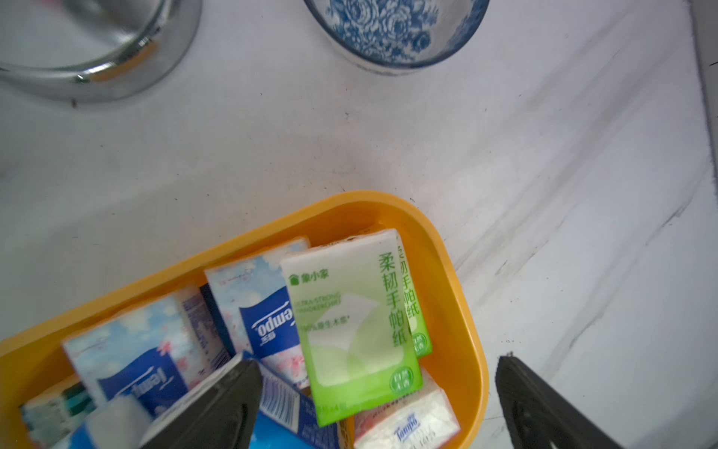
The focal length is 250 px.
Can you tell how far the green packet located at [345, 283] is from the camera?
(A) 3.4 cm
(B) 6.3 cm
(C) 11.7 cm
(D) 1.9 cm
(C) 11.7 cm
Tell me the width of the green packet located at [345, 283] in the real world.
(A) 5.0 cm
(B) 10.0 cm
(A) 5.0 cm
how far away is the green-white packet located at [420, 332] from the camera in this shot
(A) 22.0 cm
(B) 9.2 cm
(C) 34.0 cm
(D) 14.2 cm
(D) 14.2 cm
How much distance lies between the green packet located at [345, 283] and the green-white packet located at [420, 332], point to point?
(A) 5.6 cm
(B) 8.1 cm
(A) 5.6 cm
